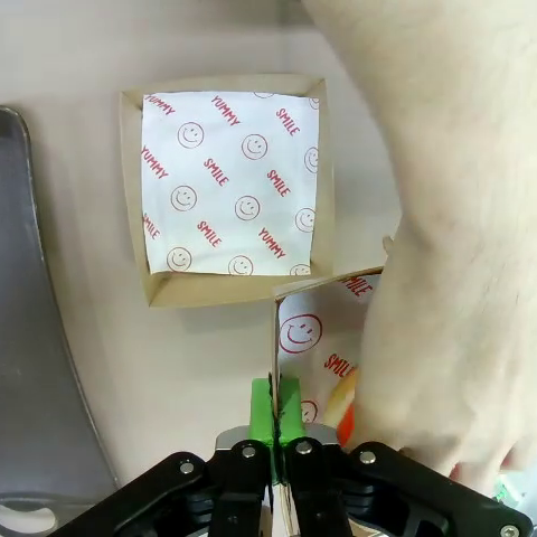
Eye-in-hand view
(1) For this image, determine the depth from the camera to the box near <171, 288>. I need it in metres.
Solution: 0.279
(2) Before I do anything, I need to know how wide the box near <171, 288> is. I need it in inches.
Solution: 5.5
